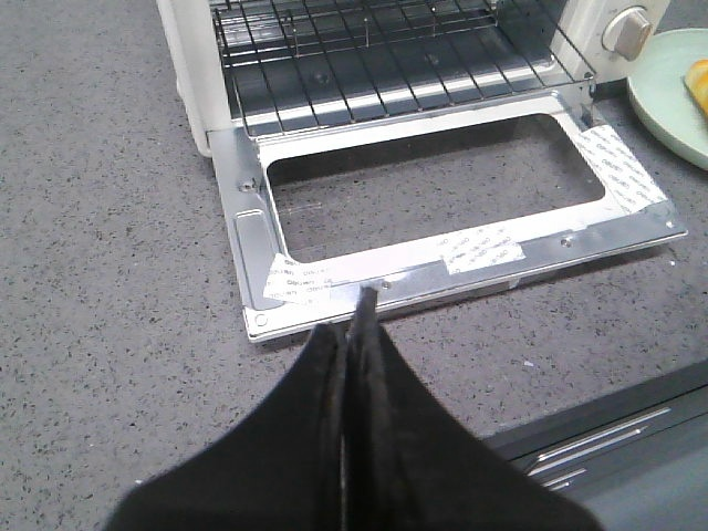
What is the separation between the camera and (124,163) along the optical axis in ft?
1.36

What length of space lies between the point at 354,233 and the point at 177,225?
0.406 feet

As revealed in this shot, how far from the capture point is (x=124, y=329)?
1.087ft

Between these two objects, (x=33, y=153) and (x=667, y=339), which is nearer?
(x=667, y=339)

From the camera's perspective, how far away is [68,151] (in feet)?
1.38

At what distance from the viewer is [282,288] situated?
30.9cm

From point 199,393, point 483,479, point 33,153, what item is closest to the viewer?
point 483,479

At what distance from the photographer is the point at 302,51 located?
0.44 metres

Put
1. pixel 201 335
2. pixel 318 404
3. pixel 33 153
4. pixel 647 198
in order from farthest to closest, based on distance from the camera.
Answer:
pixel 33 153
pixel 647 198
pixel 201 335
pixel 318 404

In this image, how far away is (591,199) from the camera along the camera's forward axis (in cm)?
37.9

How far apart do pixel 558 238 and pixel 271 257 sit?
0.582 ft

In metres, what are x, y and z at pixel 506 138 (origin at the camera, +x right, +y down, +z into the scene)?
(0.122, -0.083, 0.440)

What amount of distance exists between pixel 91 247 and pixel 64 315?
5.2 cm

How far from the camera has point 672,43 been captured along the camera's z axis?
0.50m

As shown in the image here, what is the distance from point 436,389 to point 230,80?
262 mm

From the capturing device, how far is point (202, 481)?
0.197ft

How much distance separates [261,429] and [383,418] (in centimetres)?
1.8

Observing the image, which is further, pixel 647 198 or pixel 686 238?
pixel 686 238

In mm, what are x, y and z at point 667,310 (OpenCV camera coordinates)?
(200, 44, 350)

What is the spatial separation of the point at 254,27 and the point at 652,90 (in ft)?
1.14

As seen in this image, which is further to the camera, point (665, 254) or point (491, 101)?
point (491, 101)

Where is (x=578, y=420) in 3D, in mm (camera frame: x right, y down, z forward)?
(132, 107, 324)

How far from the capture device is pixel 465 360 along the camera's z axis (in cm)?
32.6
